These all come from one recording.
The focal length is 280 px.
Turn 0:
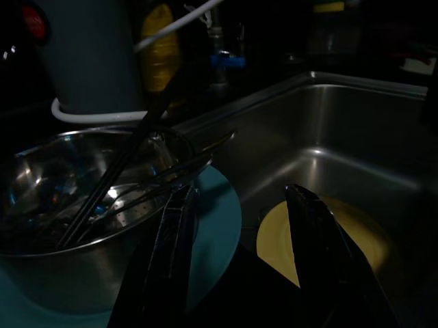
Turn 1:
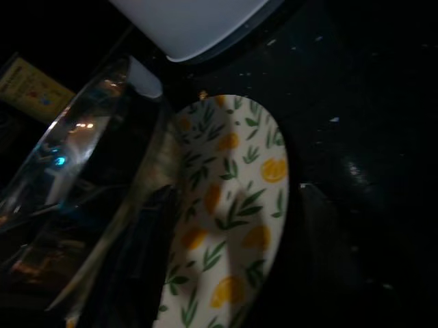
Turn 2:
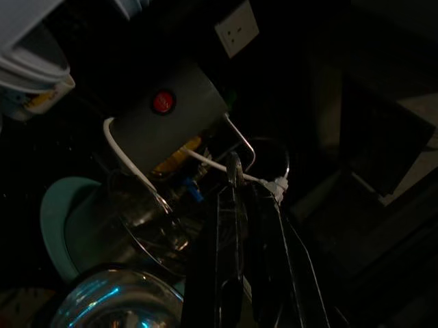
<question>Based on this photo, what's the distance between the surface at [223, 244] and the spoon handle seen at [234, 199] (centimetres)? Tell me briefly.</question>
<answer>Around 2.0 cm.</answer>
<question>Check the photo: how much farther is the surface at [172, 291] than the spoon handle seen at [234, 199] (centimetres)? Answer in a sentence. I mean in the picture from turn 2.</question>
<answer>I'd say 13.2 cm.</answer>
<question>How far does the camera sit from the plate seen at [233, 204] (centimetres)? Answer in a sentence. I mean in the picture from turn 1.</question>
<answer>It's about 13.9 cm away.</answer>
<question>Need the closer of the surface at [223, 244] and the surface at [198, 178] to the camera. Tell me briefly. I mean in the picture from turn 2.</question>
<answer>Should be the surface at [223, 244].</answer>
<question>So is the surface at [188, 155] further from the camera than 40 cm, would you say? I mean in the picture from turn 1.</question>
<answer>No</answer>
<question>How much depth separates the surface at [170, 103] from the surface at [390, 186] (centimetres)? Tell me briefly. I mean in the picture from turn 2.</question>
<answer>About 41.0 cm.</answer>
